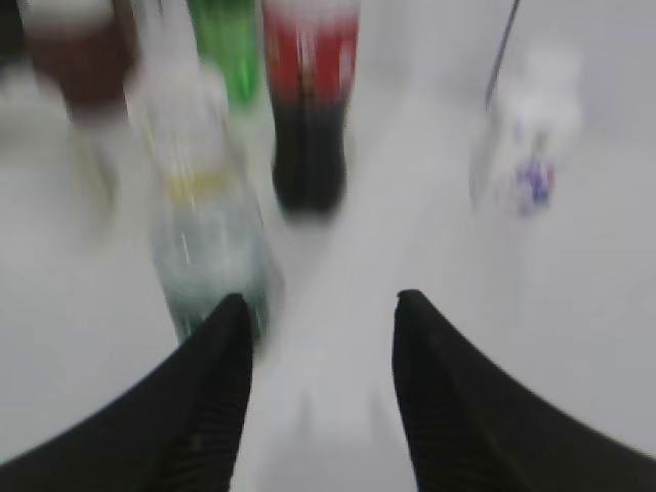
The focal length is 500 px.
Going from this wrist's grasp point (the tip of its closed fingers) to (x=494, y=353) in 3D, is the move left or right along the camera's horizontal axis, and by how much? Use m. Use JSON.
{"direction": "right", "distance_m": 0.102}

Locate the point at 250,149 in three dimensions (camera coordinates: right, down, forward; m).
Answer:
(-0.069, -0.068, 0.437)

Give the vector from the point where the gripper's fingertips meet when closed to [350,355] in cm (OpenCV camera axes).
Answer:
(1.3, 5.3, 18.6)

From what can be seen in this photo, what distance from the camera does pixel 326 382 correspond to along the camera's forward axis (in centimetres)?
29.6

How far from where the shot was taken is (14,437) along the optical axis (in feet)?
0.901

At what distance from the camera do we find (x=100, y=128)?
1.472 feet

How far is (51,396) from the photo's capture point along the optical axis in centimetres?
29.0

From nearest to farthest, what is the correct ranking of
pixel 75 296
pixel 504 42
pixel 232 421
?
pixel 232 421
pixel 75 296
pixel 504 42

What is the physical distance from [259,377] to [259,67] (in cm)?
30.3

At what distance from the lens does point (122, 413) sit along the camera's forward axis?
0.073 meters

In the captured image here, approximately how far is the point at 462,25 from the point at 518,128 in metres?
0.173

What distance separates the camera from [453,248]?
363 millimetres

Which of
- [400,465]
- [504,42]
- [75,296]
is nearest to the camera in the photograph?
[400,465]

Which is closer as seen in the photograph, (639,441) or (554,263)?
(639,441)

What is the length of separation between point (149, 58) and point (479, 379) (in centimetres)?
54.8

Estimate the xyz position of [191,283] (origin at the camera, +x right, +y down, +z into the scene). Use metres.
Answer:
(-0.063, 0.025, 0.227)

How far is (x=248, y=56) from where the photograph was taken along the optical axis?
46.1 centimetres

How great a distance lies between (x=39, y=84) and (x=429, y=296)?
0.400m

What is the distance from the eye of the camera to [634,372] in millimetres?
302

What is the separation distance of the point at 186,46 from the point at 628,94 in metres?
0.446

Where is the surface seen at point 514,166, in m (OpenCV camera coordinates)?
(0.137, -0.045, 0.378)

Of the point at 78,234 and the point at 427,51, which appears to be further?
the point at 427,51

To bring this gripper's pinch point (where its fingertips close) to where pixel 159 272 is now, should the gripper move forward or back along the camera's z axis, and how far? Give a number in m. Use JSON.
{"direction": "forward", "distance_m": 0.115}

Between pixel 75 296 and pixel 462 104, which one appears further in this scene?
pixel 462 104

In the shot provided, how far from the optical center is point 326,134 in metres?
0.340

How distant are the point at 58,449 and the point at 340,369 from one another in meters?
0.247

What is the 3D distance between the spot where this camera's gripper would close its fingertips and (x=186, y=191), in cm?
11.4
